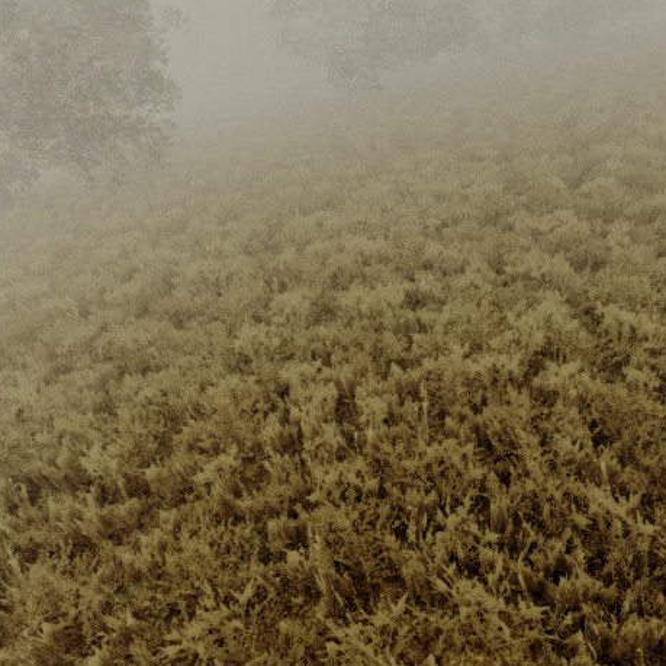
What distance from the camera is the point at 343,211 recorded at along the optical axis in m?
10.3

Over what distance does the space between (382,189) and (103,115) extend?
30.1 feet

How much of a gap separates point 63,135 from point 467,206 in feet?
39.9

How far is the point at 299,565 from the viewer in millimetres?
3536

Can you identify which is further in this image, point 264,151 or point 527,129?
point 264,151

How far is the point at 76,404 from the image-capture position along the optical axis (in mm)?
5628

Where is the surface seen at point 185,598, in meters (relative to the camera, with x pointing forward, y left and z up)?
(3.38, 1.05, -1.86)

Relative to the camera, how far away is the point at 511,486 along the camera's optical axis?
3609 mm

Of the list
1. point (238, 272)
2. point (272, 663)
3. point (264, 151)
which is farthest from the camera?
point (264, 151)

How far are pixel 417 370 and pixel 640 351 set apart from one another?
2295 millimetres

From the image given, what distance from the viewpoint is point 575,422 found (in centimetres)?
403

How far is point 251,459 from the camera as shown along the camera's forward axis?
484 cm

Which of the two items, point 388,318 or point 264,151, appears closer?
point 388,318

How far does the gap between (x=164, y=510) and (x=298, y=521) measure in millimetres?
1469

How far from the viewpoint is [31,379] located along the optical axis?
6.32 metres

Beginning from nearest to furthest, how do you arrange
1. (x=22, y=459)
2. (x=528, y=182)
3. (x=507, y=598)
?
1. (x=507, y=598)
2. (x=22, y=459)
3. (x=528, y=182)

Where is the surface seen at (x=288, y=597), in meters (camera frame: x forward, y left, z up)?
(3.57, 0.34, -1.96)

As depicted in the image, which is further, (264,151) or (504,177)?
(264,151)

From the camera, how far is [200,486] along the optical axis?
4.26 metres

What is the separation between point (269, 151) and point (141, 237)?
9.66 metres

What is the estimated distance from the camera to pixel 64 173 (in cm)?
2387

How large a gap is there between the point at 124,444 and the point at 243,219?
774 cm

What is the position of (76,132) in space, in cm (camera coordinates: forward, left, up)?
(1454, 821, 643)
